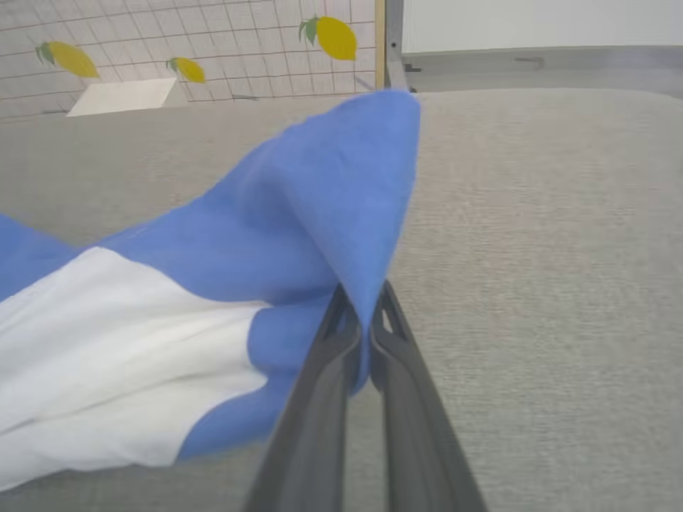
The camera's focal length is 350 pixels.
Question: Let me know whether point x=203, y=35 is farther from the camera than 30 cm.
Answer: yes

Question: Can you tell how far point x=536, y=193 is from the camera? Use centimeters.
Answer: 24.5 cm

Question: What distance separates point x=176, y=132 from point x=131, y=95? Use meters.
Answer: 0.615 m

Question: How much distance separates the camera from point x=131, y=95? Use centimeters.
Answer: 78.2 cm

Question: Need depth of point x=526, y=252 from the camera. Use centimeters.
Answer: 21.7 cm

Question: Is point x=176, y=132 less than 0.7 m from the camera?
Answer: yes

